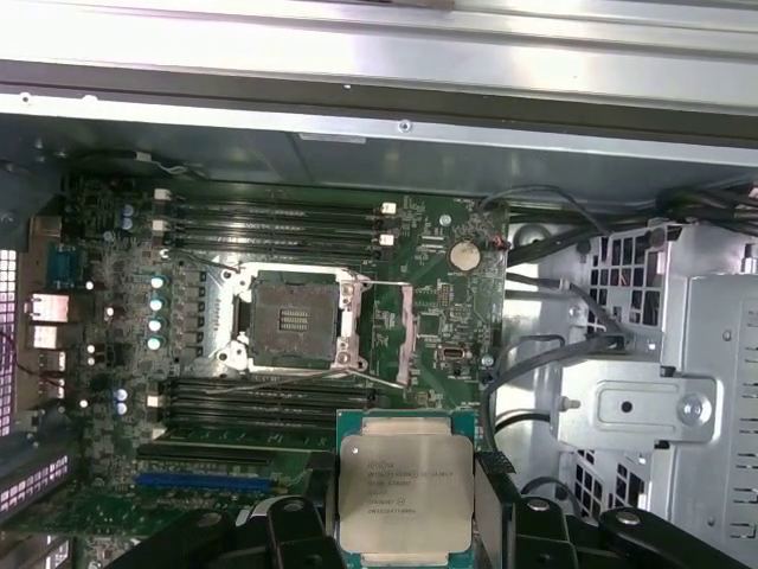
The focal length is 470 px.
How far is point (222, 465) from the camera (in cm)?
32.4
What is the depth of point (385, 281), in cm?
32.5
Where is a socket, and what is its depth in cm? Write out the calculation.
Position in the image: (293, 320)
Edges: (230, 315), (357, 321)
Apparent size = √((357 − 230)² + (321 − 315)²) = 127 px
Physical size ≈ 8.7 cm
Depth = focal length × physical size / apparent size = 470 × 8.7 / 127 = 32.2 cm
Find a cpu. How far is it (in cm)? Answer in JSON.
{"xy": [405, 486], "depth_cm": 14.5}
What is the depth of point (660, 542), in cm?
9.3
